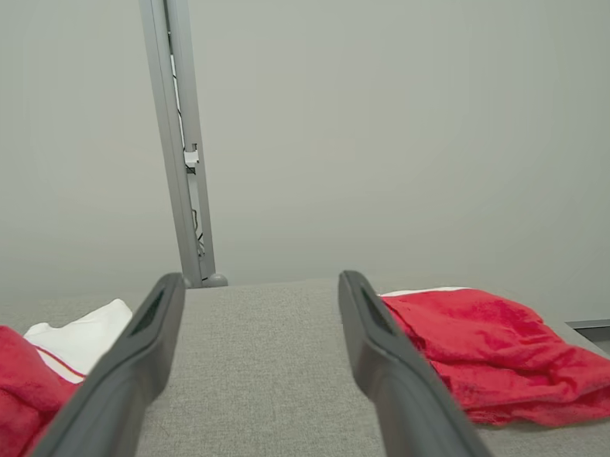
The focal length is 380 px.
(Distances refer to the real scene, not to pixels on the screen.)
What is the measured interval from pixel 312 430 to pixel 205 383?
0.09 metres

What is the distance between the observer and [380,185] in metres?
0.73

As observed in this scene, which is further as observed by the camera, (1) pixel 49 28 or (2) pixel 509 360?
(1) pixel 49 28

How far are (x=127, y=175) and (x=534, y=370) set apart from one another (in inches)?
24.55

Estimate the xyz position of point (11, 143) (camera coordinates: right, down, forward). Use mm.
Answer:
(-501, -146, 589)

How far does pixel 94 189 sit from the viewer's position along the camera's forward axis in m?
0.64

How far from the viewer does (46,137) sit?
0.60m

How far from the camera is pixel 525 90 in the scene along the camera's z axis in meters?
0.71

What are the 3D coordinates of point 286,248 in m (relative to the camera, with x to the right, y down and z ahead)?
(-0.040, 0.040, 0.755)

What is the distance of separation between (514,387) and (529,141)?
0.61m

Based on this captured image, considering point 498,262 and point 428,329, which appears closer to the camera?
point 428,329

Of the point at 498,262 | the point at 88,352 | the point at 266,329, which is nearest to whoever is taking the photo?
the point at 88,352

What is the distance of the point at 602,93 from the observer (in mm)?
735

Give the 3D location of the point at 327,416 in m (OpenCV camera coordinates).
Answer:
(0.014, 0.127, 0.265)

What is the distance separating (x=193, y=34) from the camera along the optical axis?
591 mm

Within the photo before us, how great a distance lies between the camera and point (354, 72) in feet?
2.14

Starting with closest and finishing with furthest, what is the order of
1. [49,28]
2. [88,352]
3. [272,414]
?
[272,414] → [88,352] → [49,28]

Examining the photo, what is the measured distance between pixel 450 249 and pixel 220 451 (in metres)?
0.67

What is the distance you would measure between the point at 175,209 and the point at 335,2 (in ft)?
1.45

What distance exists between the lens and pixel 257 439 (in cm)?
24.4

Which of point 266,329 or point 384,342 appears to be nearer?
point 384,342

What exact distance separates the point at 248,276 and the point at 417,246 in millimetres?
340

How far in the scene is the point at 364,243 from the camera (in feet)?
2.54
